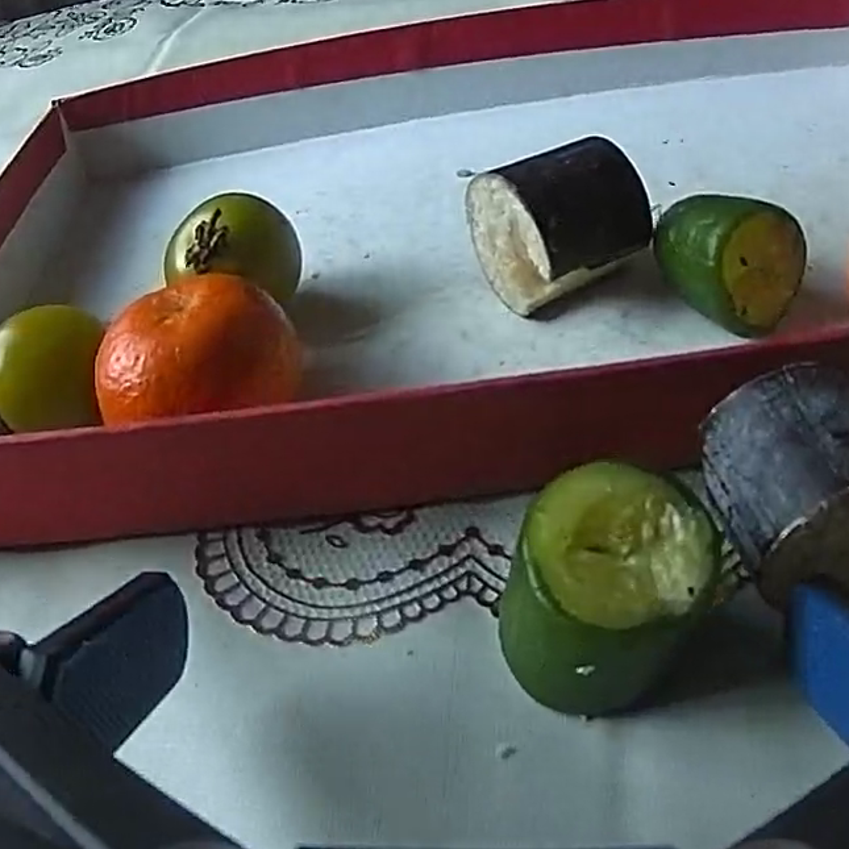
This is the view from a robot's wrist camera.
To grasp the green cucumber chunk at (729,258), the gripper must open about 0.04 m.
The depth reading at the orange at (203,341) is 0.19 m.
